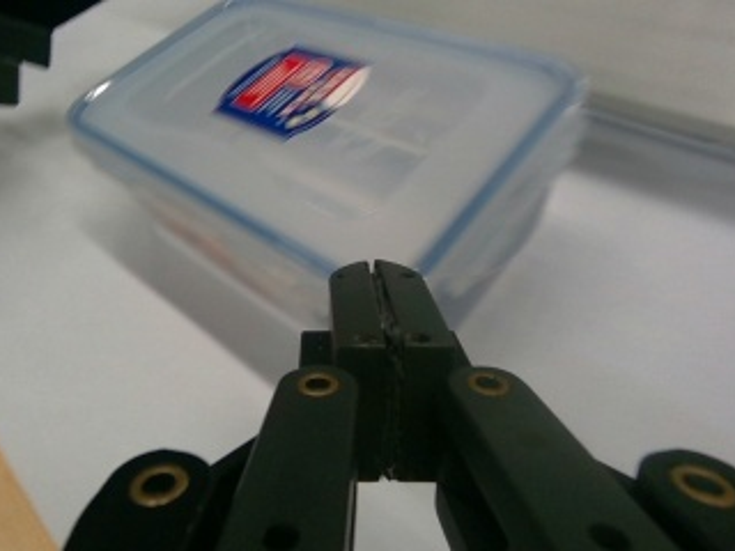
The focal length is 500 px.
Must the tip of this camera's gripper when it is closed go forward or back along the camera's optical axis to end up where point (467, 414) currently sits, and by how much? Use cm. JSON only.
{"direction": "back", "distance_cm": 4.6}

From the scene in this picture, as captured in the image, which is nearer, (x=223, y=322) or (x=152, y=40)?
(x=223, y=322)

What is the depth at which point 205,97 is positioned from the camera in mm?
203

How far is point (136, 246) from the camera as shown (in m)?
0.259

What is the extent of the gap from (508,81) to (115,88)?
17.4 cm

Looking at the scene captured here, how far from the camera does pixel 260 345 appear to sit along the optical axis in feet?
0.702

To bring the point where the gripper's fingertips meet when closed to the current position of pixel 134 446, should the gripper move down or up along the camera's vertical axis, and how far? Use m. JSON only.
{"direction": "down", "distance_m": 0.062}

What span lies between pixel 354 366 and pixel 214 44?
20.6cm

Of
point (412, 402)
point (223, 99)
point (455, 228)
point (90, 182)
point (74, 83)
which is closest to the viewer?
point (412, 402)

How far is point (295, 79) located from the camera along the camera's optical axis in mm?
198

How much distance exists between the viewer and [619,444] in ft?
0.567

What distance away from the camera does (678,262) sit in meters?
0.209

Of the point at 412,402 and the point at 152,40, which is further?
the point at 152,40

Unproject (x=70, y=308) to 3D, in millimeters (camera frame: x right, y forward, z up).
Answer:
(-150, 240, -17)

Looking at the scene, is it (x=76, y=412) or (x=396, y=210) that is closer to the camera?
(x=396, y=210)

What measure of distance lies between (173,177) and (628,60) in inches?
9.28

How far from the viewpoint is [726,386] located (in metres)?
0.179

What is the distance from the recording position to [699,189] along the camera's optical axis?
0.228 m

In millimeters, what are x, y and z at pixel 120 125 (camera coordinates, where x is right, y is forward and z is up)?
(-105, 204, 64)

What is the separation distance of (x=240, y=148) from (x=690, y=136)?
8.08 inches

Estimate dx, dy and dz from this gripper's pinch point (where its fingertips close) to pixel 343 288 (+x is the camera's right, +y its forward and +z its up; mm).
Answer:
(-5, -16, 4)

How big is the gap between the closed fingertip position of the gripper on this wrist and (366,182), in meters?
0.061

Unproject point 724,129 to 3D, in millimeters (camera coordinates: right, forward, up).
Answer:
(155, 229, 64)

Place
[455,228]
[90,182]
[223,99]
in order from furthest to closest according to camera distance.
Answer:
1. [90,182]
2. [223,99]
3. [455,228]

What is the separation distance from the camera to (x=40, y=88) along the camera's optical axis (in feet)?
1.225

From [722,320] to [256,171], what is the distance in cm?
17.8

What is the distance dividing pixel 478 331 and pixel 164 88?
172 mm
